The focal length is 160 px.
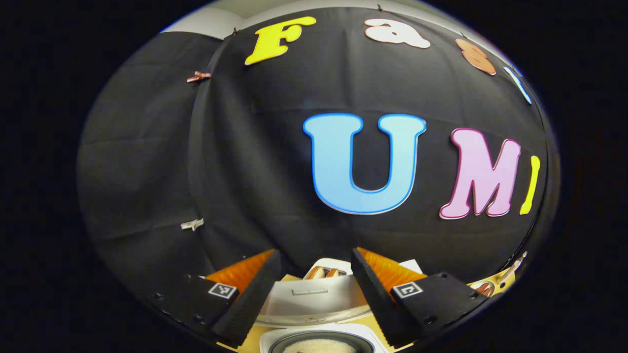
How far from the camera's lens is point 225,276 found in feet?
0.279

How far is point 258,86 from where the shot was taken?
0.467 metres

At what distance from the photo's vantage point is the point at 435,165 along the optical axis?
33.5cm

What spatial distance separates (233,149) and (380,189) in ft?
1.629

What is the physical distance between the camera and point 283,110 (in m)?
0.454

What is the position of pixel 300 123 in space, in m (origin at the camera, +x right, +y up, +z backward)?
(-0.039, 0.176, -0.444)

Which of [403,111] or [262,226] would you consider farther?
[262,226]

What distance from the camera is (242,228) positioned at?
0.555 metres

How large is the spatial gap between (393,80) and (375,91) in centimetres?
7.0

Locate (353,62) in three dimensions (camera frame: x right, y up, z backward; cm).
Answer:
(11.9, 38.7, -35.4)

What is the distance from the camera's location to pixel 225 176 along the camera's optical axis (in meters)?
0.544

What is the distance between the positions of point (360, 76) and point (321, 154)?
28.7 centimetres

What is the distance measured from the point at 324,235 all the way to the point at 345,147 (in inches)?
11.97

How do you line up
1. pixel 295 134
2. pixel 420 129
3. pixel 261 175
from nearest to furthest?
pixel 420 129 < pixel 295 134 < pixel 261 175

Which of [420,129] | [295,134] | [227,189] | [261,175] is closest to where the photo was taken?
[420,129]

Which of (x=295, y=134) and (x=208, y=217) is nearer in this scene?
(x=295, y=134)

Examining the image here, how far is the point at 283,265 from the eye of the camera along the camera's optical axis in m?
0.540

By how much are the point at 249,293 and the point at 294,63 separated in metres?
0.618

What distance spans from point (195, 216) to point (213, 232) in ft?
0.361

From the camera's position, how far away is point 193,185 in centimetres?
53.8

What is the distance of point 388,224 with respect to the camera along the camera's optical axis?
15.81 inches

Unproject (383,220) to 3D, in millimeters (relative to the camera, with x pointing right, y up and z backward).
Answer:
(194, -137, -405)
